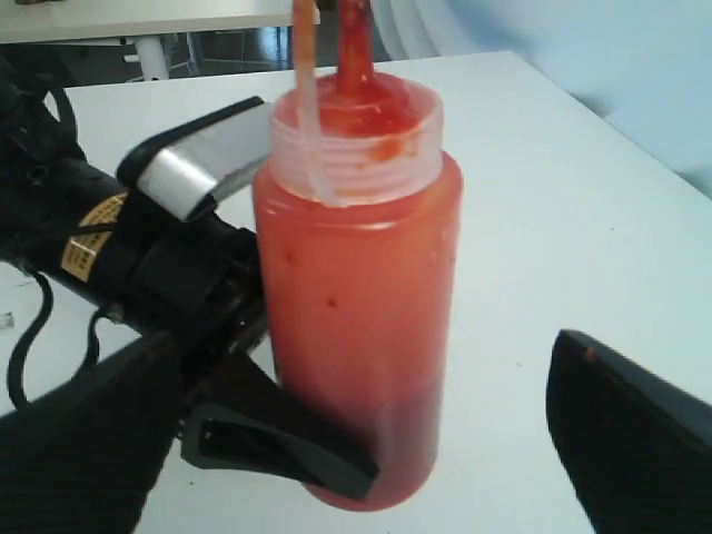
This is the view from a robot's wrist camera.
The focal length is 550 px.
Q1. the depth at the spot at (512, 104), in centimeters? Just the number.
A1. 72.7

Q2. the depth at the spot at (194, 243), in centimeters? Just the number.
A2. 21.6

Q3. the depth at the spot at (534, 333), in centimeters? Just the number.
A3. 40.8

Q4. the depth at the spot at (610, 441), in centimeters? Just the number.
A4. 9.4

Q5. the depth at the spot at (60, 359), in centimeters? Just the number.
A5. 38.9

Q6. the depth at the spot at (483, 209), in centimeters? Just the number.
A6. 53.3

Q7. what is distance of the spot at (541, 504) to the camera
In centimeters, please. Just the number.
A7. 30.8

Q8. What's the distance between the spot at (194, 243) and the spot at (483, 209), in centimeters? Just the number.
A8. 37.0

